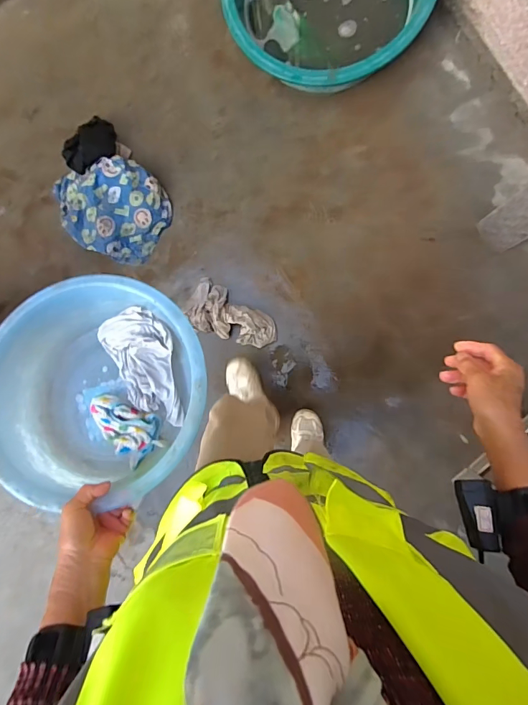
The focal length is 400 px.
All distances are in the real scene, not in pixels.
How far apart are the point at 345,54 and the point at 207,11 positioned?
0.534m

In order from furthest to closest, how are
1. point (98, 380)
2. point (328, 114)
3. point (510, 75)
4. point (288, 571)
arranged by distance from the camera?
point (328, 114) > point (510, 75) > point (98, 380) > point (288, 571)

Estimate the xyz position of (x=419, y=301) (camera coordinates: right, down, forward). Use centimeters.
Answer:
(48.5, -16.0, 125.8)

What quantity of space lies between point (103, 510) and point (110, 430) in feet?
0.415

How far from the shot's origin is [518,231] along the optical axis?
1.105 meters

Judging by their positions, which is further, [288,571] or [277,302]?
[277,302]

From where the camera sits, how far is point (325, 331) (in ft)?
4.253

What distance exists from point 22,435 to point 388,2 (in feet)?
4.823

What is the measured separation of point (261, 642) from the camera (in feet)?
0.526

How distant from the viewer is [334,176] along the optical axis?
1260mm

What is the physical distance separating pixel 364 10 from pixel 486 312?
97.9 cm

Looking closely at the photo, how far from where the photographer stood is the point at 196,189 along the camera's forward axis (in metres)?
1.302

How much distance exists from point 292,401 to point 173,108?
3.523 feet

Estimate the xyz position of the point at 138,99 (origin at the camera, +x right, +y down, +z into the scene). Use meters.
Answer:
(-0.438, -0.886, 1.409)

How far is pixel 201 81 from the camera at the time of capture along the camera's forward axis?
1350mm

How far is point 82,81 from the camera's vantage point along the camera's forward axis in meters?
1.396

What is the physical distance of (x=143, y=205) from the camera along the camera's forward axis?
1.273 m

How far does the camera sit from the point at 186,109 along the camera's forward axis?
53.52 inches

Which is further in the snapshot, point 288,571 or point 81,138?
point 81,138

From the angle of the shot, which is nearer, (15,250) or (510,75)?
(510,75)

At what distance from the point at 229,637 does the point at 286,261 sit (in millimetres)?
1194

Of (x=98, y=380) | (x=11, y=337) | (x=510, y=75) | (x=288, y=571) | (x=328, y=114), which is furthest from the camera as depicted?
(x=328, y=114)

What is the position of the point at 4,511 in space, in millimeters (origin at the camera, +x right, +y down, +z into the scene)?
(-859, 526, 1332)
